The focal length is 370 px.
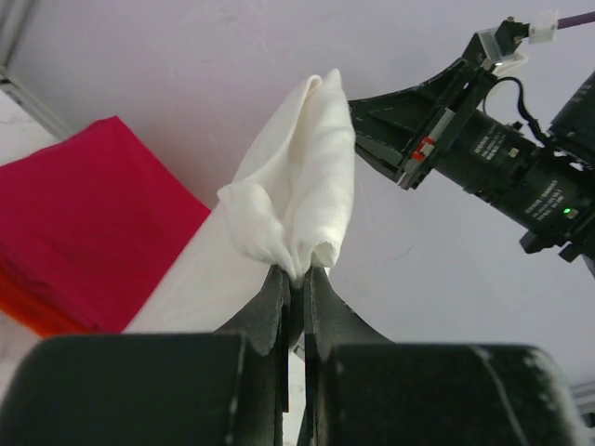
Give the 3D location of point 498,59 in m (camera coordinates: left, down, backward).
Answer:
(-0.160, -0.134, -0.293)

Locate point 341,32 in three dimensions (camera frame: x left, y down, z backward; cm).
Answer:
(-4.6, -22.6, -42.4)

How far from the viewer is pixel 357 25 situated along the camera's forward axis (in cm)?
41.8

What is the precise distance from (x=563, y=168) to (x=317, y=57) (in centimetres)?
29.9

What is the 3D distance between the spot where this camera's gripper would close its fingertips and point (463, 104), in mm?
195

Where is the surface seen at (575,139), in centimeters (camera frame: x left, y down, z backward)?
(-18.8, -5.8, -24.8)

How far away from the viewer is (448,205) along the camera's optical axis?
1.667ft

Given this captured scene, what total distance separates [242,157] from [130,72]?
19.3cm

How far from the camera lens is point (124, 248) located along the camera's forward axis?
38.2 centimetres

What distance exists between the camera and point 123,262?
1.218ft

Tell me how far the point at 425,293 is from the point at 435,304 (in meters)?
0.029

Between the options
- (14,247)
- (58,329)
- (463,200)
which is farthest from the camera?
(463,200)

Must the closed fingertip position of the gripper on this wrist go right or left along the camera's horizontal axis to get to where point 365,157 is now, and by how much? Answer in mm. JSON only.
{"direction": "right", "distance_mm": 55}

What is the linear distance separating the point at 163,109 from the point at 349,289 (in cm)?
40.6

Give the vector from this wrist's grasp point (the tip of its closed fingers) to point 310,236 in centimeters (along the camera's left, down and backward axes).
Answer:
(-0.4, -1.4, 1.4)

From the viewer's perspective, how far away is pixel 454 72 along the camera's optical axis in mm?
278

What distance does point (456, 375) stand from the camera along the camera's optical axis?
31mm

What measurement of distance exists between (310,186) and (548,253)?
505 millimetres

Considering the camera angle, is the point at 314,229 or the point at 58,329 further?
the point at 58,329

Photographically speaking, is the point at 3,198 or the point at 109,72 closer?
the point at 3,198

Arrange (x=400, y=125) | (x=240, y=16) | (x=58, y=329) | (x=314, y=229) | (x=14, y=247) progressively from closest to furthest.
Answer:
1. (x=314, y=229)
2. (x=400, y=125)
3. (x=14, y=247)
4. (x=58, y=329)
5. (x=240, y=16)

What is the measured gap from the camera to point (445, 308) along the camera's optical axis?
1.967 ft

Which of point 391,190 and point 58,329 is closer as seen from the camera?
point 58,329

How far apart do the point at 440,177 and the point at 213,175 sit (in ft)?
1.086

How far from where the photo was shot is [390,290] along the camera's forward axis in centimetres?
60.3

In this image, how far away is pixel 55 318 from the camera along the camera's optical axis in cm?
32.9

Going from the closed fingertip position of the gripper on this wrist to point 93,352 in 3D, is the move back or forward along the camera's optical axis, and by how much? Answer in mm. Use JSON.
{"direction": "back", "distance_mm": 116}
